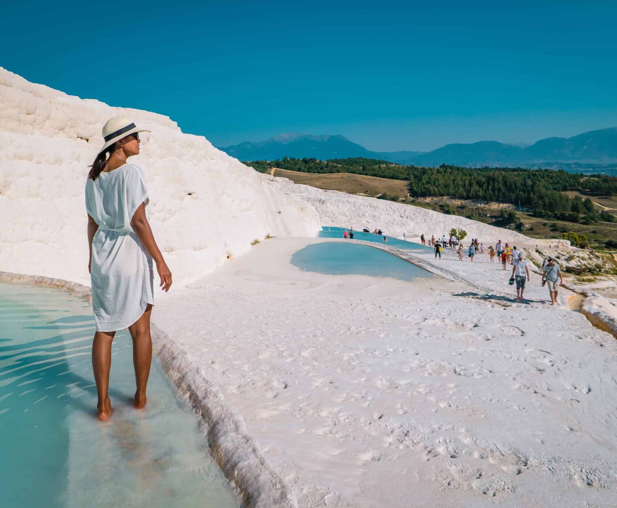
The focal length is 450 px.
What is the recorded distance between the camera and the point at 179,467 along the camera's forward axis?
2.40 meters

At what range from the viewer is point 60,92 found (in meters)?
15.2

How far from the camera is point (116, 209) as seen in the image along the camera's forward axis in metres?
2.77

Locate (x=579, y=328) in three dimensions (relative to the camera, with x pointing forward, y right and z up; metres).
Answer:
(9.45, 5.65, -1.55)

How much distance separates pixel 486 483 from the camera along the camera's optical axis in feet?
10.4

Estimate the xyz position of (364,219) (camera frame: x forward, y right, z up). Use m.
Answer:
(65.69, 8.09, 4.98)

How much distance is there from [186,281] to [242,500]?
13.2 meters

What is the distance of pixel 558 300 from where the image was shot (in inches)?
532

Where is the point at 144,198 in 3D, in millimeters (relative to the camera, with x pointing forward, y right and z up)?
(2814, -1022, 344)

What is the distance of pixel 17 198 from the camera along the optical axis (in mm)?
10898

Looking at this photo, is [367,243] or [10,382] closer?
[10,382]

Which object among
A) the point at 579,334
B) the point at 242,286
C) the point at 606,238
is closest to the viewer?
the point at 579,334

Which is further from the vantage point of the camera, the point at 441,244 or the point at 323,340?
the point at 441,244

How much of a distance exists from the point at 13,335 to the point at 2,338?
96 mm

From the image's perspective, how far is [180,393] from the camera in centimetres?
334

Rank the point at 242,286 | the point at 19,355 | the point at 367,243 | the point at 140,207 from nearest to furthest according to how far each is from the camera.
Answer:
the point at 140,207 → the point at 19,355 → the point at 242,286 → the point at 367,243

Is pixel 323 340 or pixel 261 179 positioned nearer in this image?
pixel 323 340

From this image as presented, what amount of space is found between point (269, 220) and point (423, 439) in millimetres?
26701

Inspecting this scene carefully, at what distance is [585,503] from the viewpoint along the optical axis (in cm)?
318

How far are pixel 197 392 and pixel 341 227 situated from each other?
57.3 meters

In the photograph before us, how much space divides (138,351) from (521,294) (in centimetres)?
1304

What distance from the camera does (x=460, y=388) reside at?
5.33m

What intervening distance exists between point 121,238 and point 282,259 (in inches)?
662
